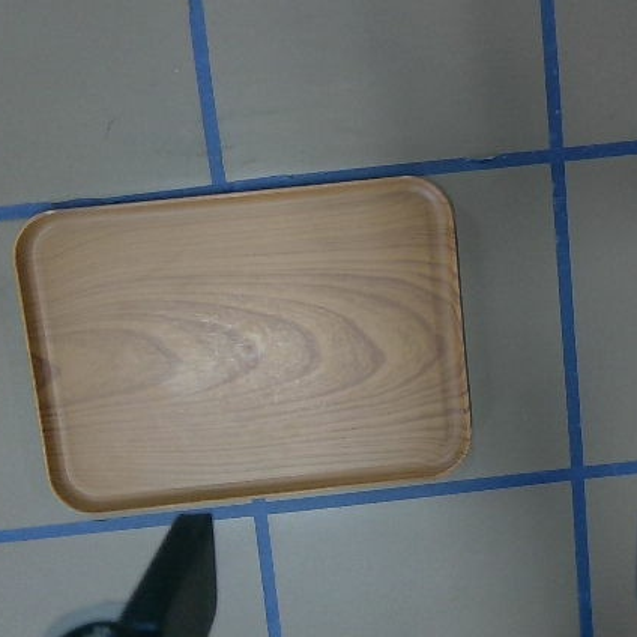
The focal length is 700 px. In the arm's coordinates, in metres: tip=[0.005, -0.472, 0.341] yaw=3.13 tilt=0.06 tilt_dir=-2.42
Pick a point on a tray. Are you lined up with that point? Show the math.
Tray: pixel (259, 343)
Where the gripper would land: (368, 321)
Offset right in the image ≈ -0.081 m
Offset up in the image ≈ -0.014 m
Image right, in the arm's axes = (cos(yaw), sin(yaw)) = (cos(3.13), sin(3.13)) = (-1.000, 0.012)
Image up, in the arm's axes = (-sin(yaw), cos(yaw)) = (-0.012, -1.000)
Move = offset right × image right + offset up × image up = -0.081 × (-1.000, 0.012) + (-0.014) × (-0.012, -1.000) = (0.081, 0.013) m
Goal = tip + move = (0.005, -0.472) + (0.081, 0.013) = (0.086, -0.459) m
Distance to move = √(0.081² + 0.013²) = 0.082 m
Lined up (within 0.02 m)? 0.082 ≥ 0.02, so no
